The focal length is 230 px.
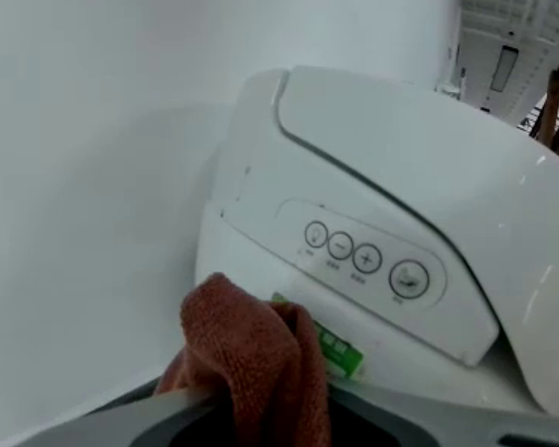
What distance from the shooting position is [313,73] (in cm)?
12.4

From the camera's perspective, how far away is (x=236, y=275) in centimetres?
15.3

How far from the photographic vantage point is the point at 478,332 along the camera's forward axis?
64mm

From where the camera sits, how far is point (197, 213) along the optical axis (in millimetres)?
288

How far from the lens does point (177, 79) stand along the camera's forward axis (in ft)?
0.70

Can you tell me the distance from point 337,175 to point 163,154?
200mm

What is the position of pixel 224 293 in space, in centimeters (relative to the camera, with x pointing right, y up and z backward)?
(-2.4, -2.9, -9.1)

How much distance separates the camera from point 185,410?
2.32 inches

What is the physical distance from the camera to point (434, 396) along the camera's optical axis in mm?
77

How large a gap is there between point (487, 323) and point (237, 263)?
141 mm

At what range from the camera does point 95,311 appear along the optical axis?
8.11 inches

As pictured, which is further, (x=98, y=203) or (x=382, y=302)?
(x=98, y=203)

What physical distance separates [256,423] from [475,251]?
0.11 meters

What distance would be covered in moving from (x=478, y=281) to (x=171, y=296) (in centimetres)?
32.7

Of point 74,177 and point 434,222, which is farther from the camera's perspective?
point 74,177

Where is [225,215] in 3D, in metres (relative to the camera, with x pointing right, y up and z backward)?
(-0.039, 0.007, -0.166)

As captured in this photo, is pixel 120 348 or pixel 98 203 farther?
pixel 120 348
